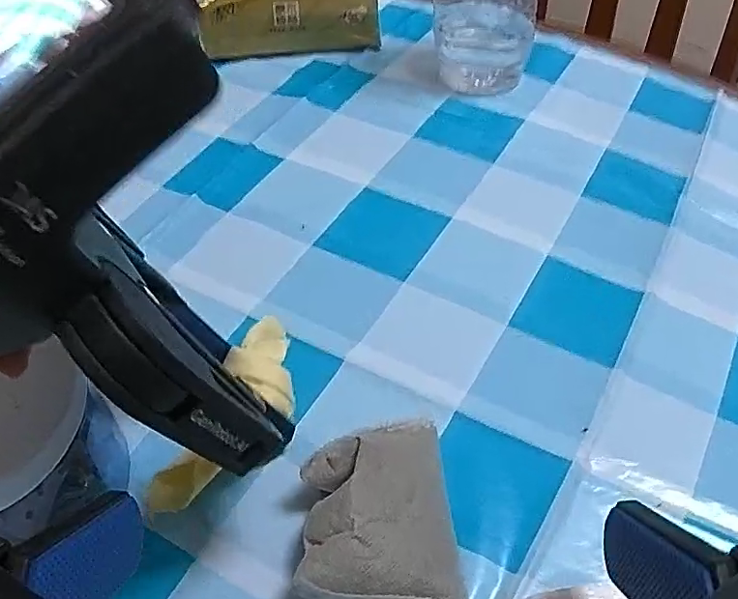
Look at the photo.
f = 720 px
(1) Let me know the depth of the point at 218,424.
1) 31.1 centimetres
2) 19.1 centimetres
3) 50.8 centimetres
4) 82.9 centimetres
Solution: 2) 19.1 centimetres
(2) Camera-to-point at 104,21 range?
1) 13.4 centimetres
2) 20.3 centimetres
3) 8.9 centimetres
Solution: 1) 13.4 centimetres
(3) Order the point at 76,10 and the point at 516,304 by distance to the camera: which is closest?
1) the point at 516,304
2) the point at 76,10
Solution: 2) the point at 76,10
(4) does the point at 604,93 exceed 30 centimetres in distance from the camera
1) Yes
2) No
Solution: 1) Yes
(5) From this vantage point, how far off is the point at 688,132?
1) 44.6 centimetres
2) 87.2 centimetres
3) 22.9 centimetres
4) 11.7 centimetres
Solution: 1) 44.6 centimetres
